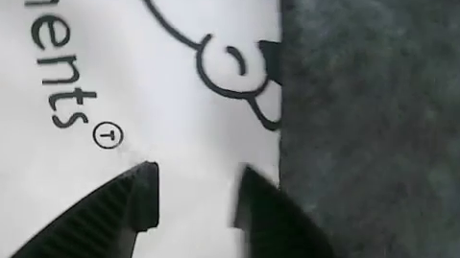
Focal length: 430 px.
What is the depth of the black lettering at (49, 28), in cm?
16.3
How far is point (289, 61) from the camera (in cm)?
17.9
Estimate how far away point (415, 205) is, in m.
0.204
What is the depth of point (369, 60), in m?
0.182
